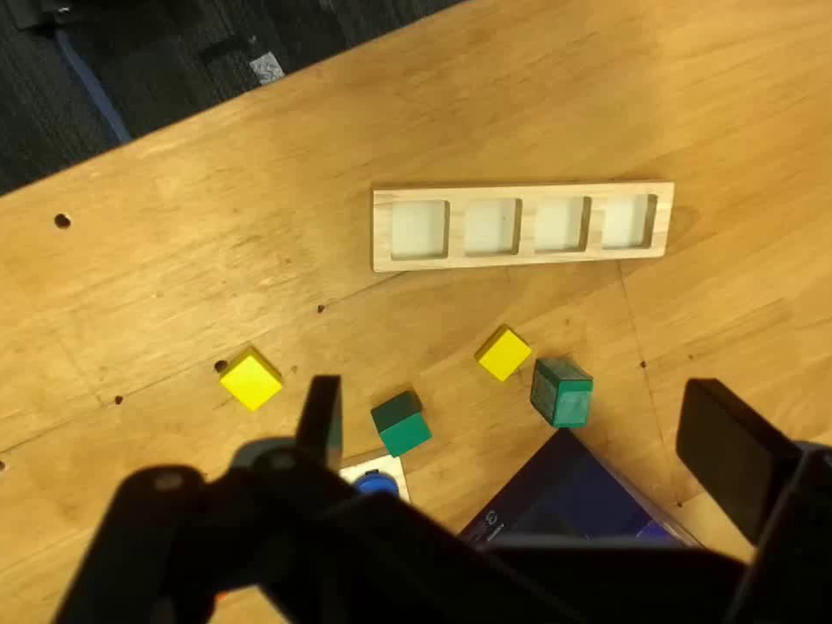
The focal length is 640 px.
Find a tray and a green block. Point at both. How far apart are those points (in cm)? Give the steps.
Tray: pixel (382, 230), depth ≈ 40.7 cm
Green block: pixel (562, 394), depth ≈ 44.4 cm
Difference in the image plane ≈ 16.7 cm
Depth difference = 44.4 − 40.7 = 3.7 cm
Straight-line distance = √(difference in the image plane² + depth difference²) = √(16.7² + 3.7²) = 17.1 cm
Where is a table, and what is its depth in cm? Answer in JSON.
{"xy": [748, 295], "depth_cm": 49.8}
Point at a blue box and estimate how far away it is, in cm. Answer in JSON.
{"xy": [575, 494], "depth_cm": 44.8}
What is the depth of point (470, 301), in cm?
45.1
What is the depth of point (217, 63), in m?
1.186
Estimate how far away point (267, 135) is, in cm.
38.5
